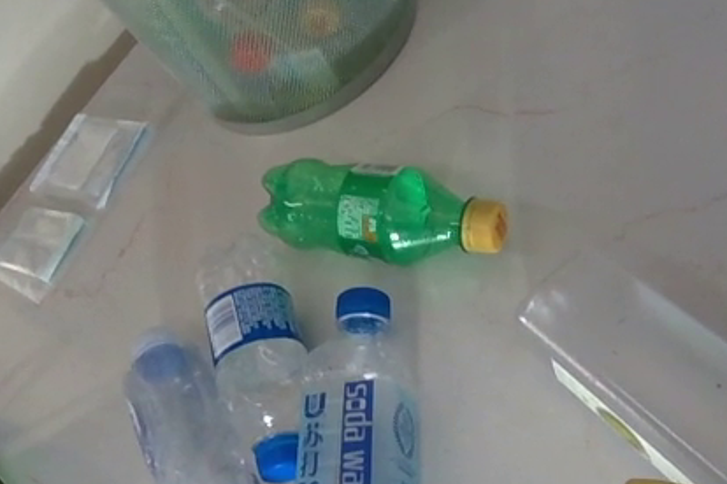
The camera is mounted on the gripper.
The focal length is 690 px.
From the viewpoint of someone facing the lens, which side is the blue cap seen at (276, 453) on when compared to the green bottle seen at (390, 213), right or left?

right

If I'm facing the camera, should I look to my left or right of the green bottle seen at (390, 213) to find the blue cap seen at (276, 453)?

right

